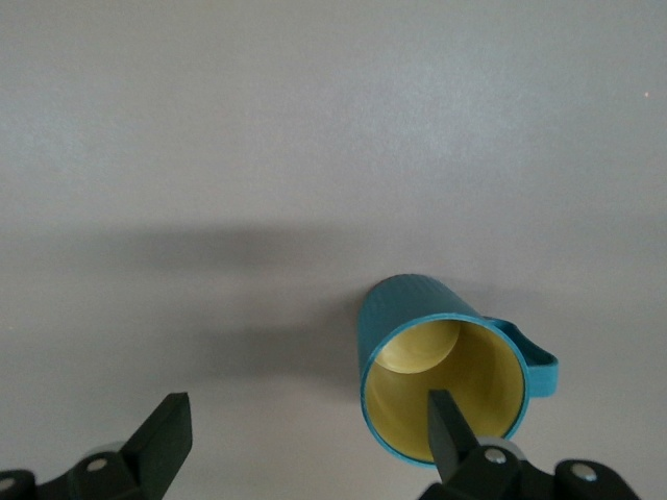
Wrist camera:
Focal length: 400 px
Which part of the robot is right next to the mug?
The right gripper finger
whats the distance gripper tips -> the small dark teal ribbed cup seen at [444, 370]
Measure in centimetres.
roughly 13.3 cm
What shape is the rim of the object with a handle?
Round, like a circle
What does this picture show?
A teal mug with a yellow inside sits on a plain grey surface, with two black gripper fingers at the bottom of the view.
